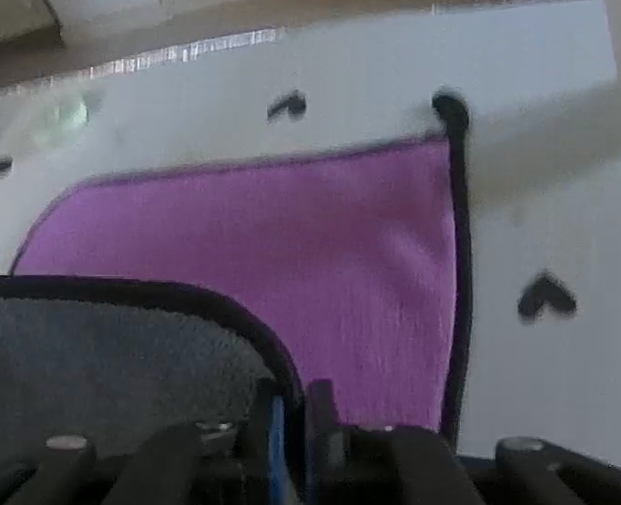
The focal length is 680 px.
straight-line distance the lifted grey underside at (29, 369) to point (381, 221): 21.0 centimeters
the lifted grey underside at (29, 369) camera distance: 17.7 centimeters
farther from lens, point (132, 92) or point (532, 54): point (132, 92)
